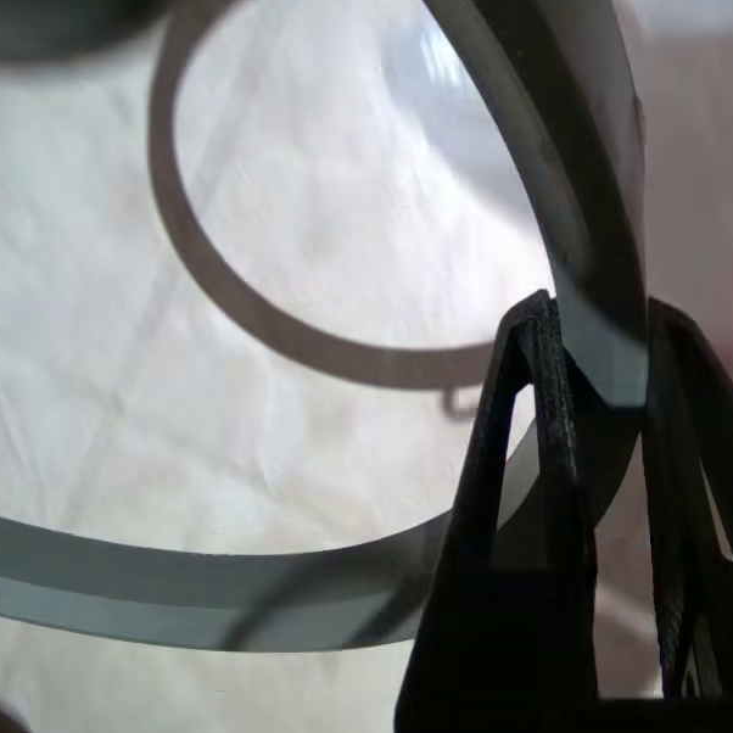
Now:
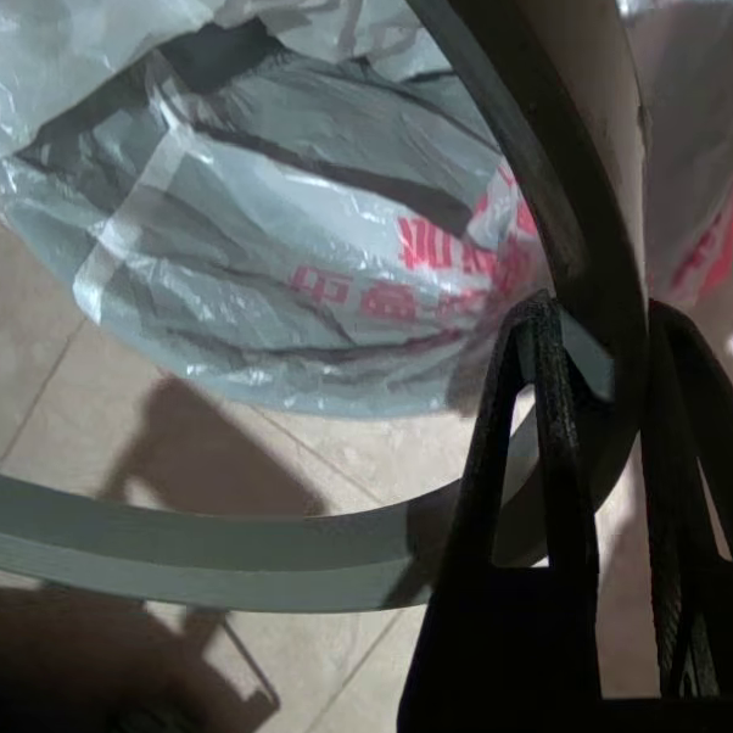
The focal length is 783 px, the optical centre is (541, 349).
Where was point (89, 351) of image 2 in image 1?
out of view
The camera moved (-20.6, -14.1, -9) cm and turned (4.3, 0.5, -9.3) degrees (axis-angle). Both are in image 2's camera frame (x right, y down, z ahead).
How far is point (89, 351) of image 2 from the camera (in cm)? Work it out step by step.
Match in image 1: out of view, so can't triangulate
Estimated depth ≈ 55.9 cm
